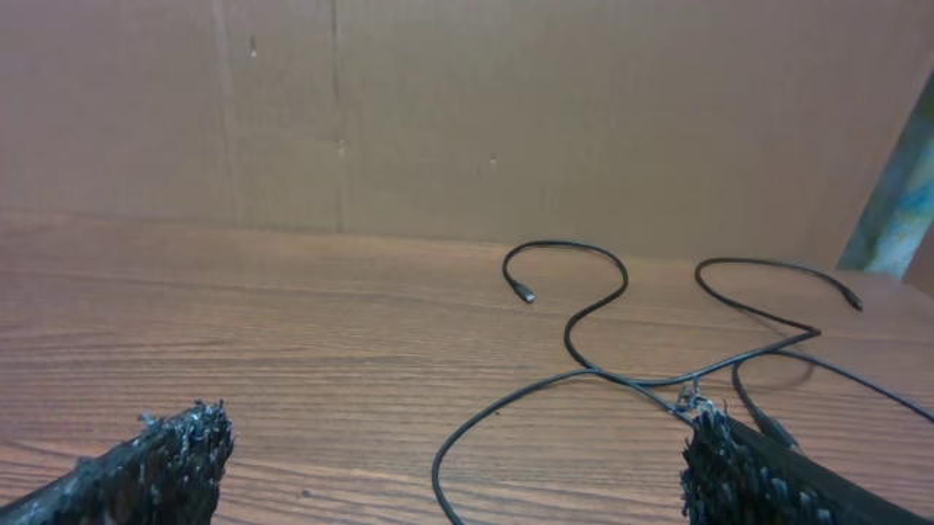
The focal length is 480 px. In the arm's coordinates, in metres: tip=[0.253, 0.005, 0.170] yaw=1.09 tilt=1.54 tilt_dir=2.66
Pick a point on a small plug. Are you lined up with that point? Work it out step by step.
Small plug: pixel (520, 289)
Going straight down, the gripper lands: below the image
Gap right in the image ≈ 0.073 m
Gap up in the image ≈ 0.383 m
Image right, in the arm's axes = (cos(yaw), sin(yaw)) = (cos(1.09), sin(1.09)) = (0.462, 0.887)
Image up, in the arm's axes = (-sin(yaw), cos(yaw)) = (-0.887, 0.462)
Move = gap right × image right + gap up × image up = 0.073 × (0.462, 0.887) + 0.383 × (-0.887, 0.462) = (-0.306, 0.242) m
Target = tip + move = (0.253, 0.005) + (-0.306, 0.242) = (-0.053, 0.247) m
Length of the move = √((-0.306)² + 0.242²) = 0.390 m
Lined up (within 0.02 m)? 0.390 ≥ 0.02, so no
